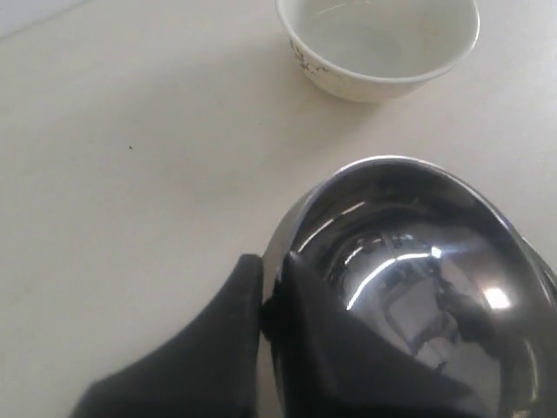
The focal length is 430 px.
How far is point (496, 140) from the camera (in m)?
0.283
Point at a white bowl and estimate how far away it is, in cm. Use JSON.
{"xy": [364, 50], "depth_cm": 30.7}
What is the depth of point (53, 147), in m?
0.265
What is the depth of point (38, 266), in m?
0.232
